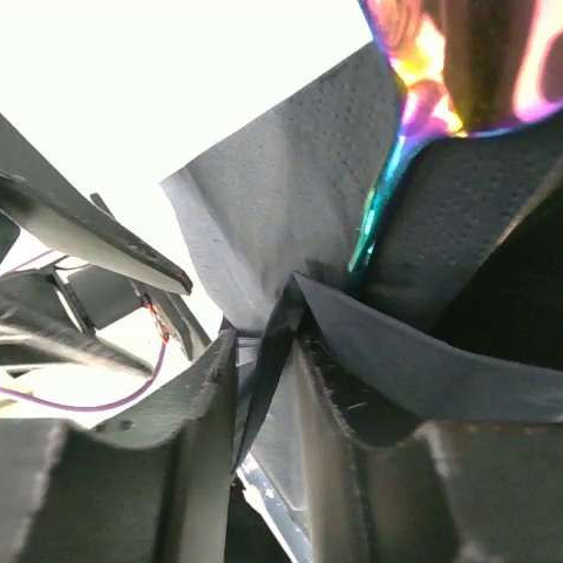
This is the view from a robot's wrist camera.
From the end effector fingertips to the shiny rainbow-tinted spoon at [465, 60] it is 10.6 centimeters.
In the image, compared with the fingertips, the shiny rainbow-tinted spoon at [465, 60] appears higher.
